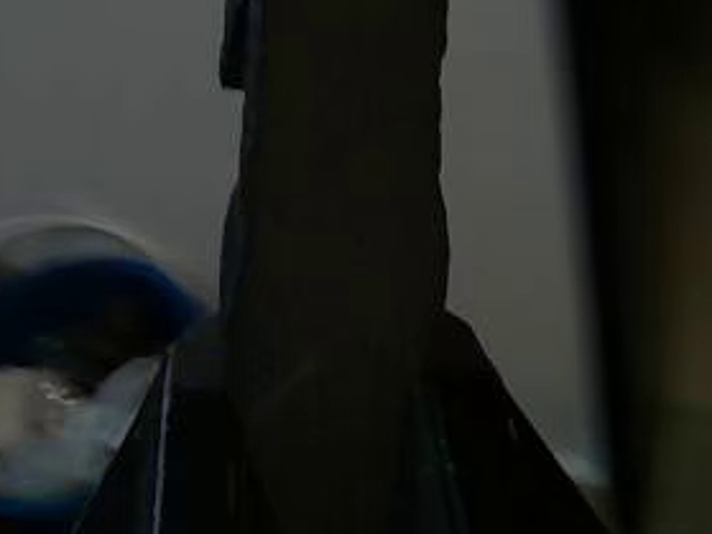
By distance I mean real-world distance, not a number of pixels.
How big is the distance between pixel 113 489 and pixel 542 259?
2.529ft

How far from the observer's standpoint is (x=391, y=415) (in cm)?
8.7

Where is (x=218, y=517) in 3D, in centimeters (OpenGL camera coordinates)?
(-1.0, -1.7, -7.4)

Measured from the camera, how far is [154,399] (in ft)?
0.343

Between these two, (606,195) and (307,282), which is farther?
(606,195)

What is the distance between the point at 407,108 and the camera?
96 mm

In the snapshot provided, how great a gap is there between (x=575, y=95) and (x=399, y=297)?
66.7 centimetres

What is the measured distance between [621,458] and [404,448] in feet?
2.836

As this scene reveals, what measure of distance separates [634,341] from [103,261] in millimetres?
463

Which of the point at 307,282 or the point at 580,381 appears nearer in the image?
the point at 307,282

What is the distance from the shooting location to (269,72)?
9.3 centimetres

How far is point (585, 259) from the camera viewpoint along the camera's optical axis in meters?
0.819

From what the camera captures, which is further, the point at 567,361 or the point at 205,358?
the point at 567,361

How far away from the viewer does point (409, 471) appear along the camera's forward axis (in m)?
0.084

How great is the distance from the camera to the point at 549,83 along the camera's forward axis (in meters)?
0.727

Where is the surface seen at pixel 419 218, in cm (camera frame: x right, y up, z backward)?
(0.6, 0.5, -9.5)

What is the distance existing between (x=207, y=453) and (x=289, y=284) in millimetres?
17

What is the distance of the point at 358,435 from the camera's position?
0.086m

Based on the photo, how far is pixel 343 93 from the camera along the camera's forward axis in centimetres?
9.4

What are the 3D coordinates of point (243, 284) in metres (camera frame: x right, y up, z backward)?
(-0.010, -0.001, -0.092)
